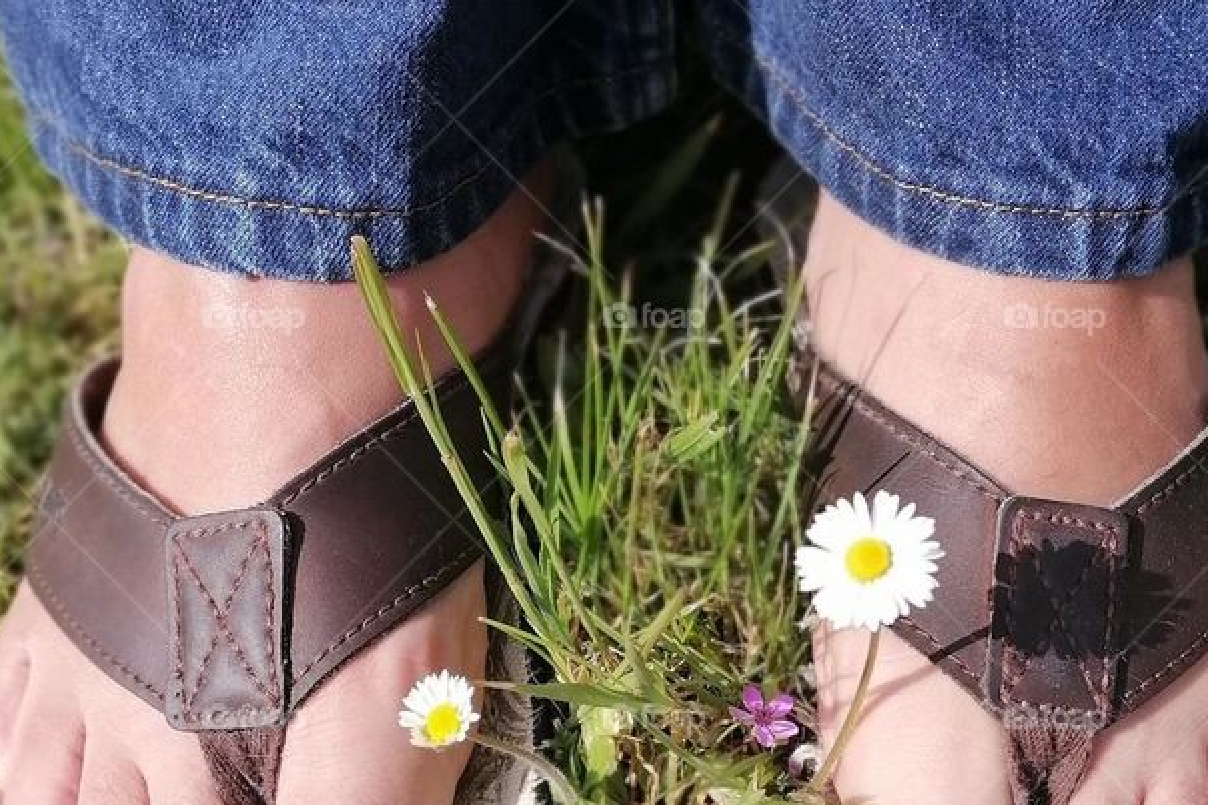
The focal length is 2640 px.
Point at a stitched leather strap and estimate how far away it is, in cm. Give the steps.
Pixel: (255, 571)
Opposite edges: (75, 637), (485, 479)
Apparent size = sqrt((485 - 75)^2 + (637 - 479)^2) = 439 px
Physical size: about 8.2 cm
Distance from the camera = focal length * physical size / apparent size = 2640 * 8.2 / 439 = 49.3 cm
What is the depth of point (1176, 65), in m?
0.45
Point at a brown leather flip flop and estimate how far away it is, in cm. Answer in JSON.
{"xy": [1056, 699], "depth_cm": 47.5}
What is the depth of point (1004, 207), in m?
0.47
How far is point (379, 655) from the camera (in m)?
0.49
